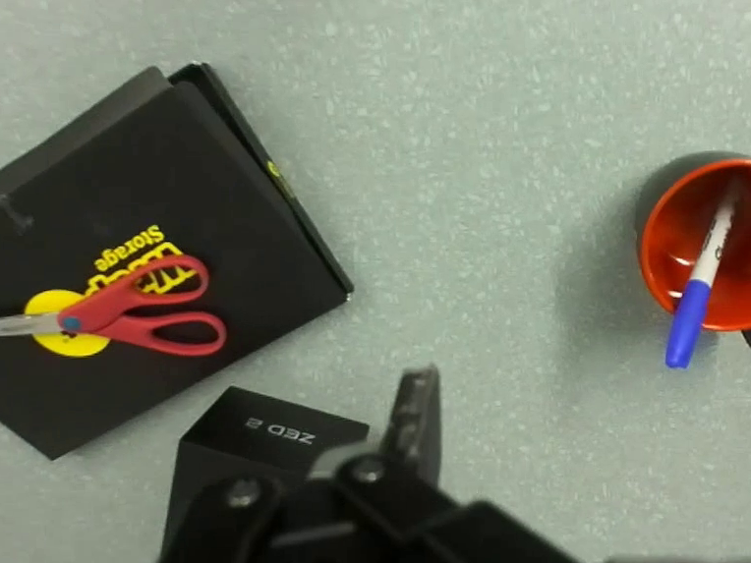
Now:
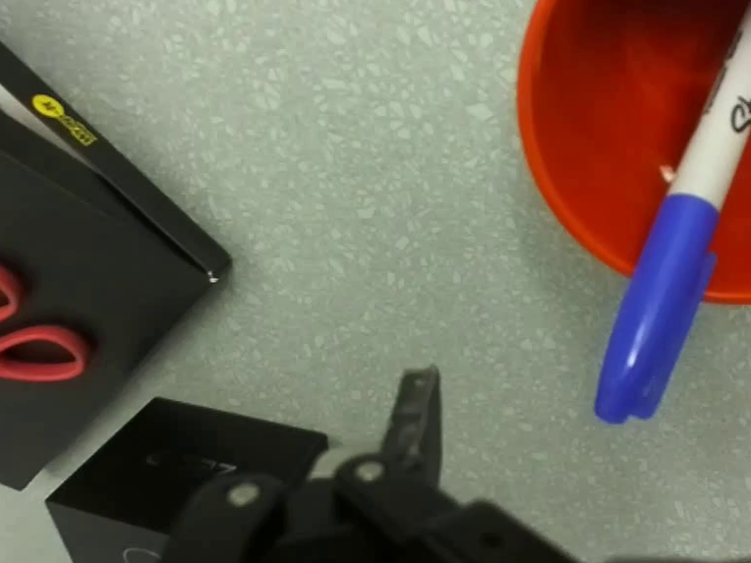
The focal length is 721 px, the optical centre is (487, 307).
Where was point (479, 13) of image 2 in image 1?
[570, 180]
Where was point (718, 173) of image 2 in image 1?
[710, 273]
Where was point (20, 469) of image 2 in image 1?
[68, 438]
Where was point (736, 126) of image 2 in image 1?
[717, 257]
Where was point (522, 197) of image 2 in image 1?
[564, 279]
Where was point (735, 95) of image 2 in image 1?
[716, 245]
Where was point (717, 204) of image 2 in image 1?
[710, 286]
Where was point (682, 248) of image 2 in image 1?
[699, 300]
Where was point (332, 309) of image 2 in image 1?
[414, 332]
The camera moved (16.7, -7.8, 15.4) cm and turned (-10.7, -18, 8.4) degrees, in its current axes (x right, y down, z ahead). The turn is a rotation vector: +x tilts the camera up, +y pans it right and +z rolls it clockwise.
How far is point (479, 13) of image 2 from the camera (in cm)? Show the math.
Same point in image 1: (570, 180)
Lens distortion: small
Without the rotation = (570, 180) rotated by (10.7, 18, -8.4) degrees = (794, -16)
Shift in x = 794 - 479 = 315 px
Pixels from centre = 794 - 487 = 307 px
Depth = (focal length * move right - pixels from centre * move ahead) / shift = (721 * 16.7 - 307 * 15.4) / 315 = (12040.7 - 4727.8) / 315 = 7312.9 / 315 = 23.2 cm
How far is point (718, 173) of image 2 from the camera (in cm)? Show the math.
Same point in image 1: (710, 273)
Lens distortion: small
Without the rotation = (710, 273) rotated by (10.7, 18, -8.4) degrees = (988, 58)
Shift in x = 988 - 718 = 270 px
Pixels from centre = 988 - 487 = 501 px
Depth = (focal length * move right - pixels from centre * move ahead) / shift = (721 * 16.7 - 501 * 15.4) / 270 = (12040.7 - 7715.4) / 270 = 4325.3 / 270 = 16.0 cm
